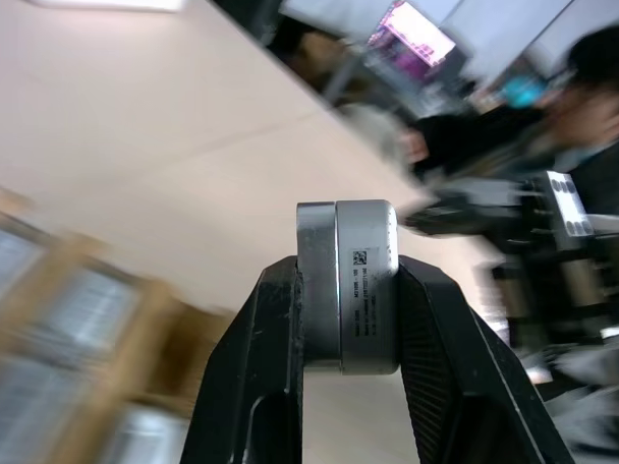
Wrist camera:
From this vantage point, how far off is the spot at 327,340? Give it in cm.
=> I'd estimate 8.8 centimetres.
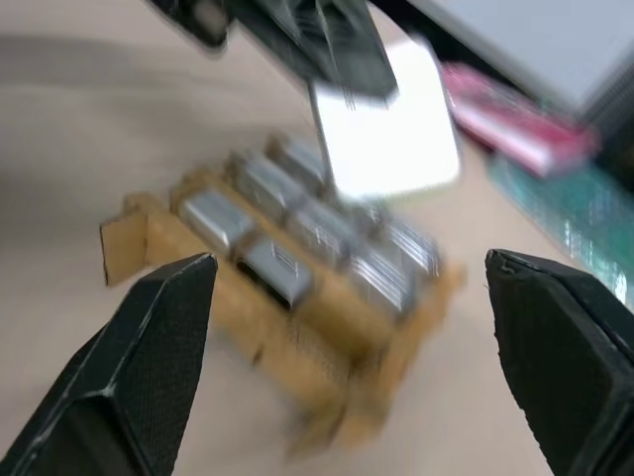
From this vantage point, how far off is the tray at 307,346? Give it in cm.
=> I'd estimate 19.2 centimetres.
